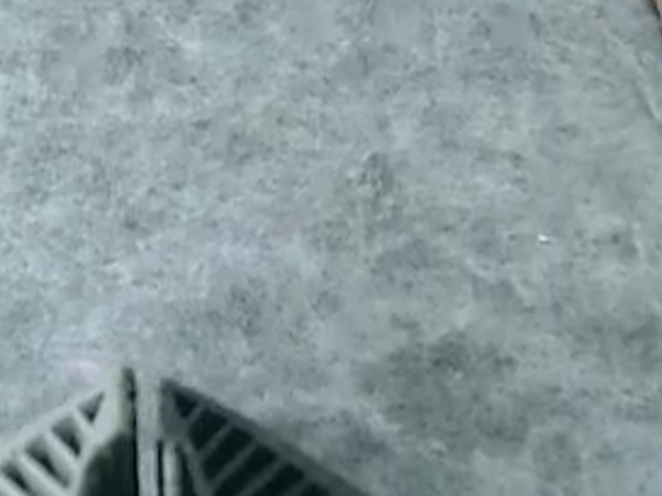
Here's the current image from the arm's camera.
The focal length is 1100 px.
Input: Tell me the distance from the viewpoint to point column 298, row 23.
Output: 23.8 cm.
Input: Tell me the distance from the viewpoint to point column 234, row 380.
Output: 19.5 cm.
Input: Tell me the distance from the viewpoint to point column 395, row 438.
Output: 19.7 cm.
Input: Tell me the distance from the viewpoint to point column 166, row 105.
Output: 21.9 cm.
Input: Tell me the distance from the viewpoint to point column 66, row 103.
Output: 21.4 cm.
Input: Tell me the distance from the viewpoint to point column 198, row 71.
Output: 22.5 cm.
